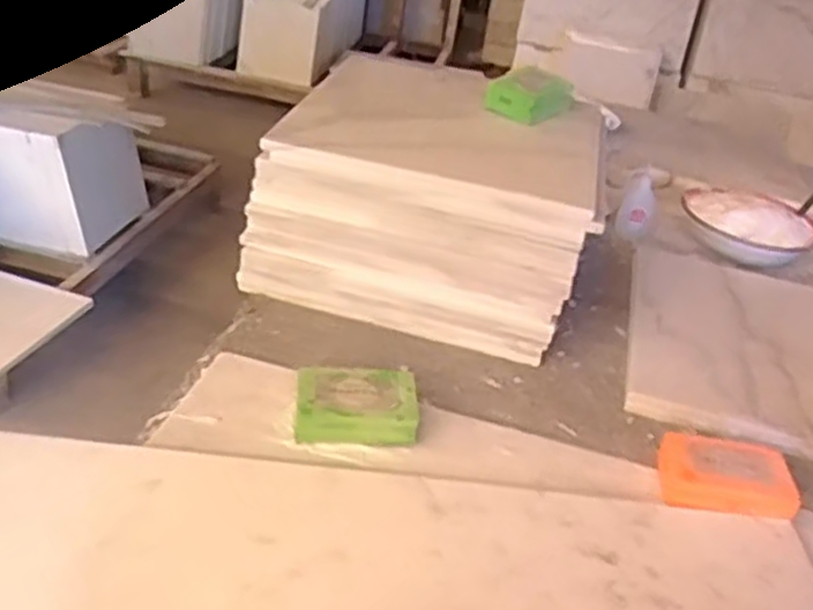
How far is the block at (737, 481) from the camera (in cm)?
62.9
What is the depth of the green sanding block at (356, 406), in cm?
64.1
